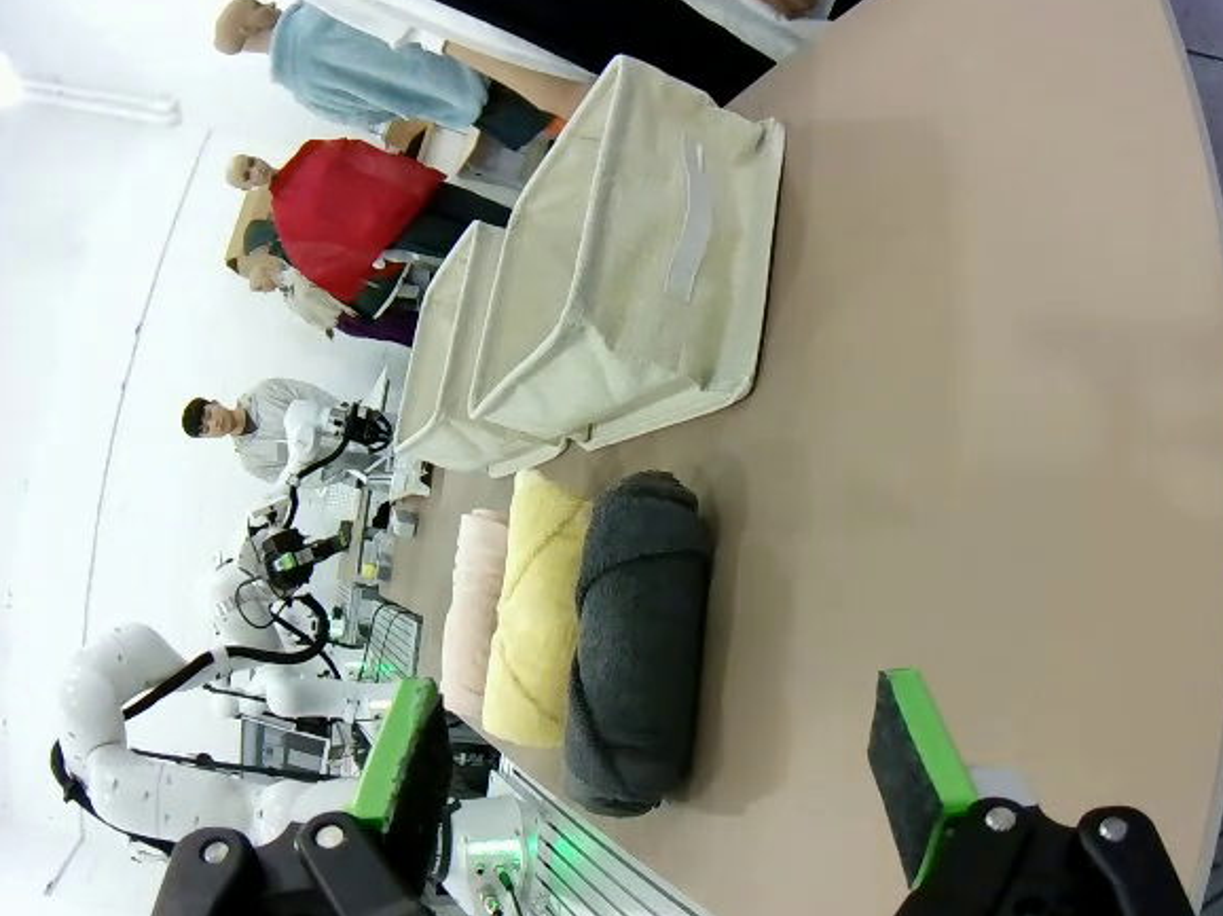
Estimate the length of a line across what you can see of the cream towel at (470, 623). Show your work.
True size ≈ 21.7 cm
Endpoints: (456, 713), (488, 510)
Size in pixels = √((488 − 456)² + (713 − 510)²) = 206 px
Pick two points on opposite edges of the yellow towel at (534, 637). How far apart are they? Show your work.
True size ≈ 21.4 cm
Endpoints: (519, 744), (556, 486)
Size in pixels = √((556 − 519)² + (744 − 486)²) = 261 px
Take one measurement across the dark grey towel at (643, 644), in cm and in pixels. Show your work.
True size ≈ 7.4 cm
Endpoints: (581, 638), (701, 650)
Size in pixels = √((701 − 581)² + (650 − 638)²) = 121 px
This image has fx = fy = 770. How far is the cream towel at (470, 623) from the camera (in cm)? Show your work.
Depth = focal length × true size ÷ size in pixels = 770 × 21.7 ÷ 206 = 81.1 cm
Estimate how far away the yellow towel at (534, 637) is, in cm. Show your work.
Depth = focal length × true size ÷ size in pixels = 770 × 21.4 ÷ 261 = 63.1 cm
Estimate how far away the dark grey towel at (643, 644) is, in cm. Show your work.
Depth = focal length × true size ÷ size in pixels = 770 × 7.4 ÷ 121 = 47.1 cm
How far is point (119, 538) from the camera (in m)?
4.435
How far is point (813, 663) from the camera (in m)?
0.394
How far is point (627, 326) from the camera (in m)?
0.454
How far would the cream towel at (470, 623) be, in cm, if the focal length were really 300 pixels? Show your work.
Depth = focal length × true size ÷ size in pixels = 300 × 21.7 ÷ 206 = 31.6 cm
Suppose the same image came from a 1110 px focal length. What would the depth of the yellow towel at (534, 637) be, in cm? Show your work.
Depth = focal length × true size ÷ size in pixels = 1110 × 21.4 ÷ 261 = 91.0 cm
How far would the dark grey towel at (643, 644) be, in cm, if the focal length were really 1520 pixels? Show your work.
Depth = focal length × true size ÷ size in pixels = 1520 × 7.4 ÷ 121 = 93.0 cm
